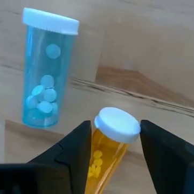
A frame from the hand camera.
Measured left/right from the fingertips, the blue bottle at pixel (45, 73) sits 4.3cm to the left.
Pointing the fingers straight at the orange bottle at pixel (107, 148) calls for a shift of 0.8cm to the left and 1.3cm down.
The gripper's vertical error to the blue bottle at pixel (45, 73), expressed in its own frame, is 3.3cm up.
